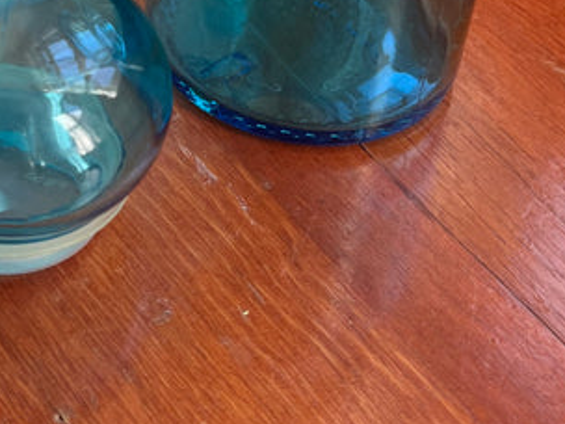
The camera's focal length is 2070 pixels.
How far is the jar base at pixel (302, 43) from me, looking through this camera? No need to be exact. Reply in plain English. The depth is 58 cm.
